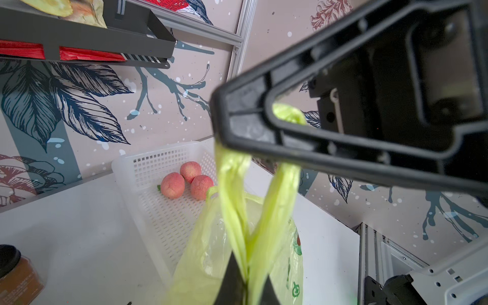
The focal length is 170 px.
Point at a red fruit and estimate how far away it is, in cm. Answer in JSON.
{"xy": [202, 182], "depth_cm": 49.3}
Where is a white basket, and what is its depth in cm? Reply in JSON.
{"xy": [165, 218], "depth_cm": 44.1}
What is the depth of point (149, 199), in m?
0.472
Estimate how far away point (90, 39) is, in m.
0.258
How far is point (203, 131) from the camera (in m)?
0.860
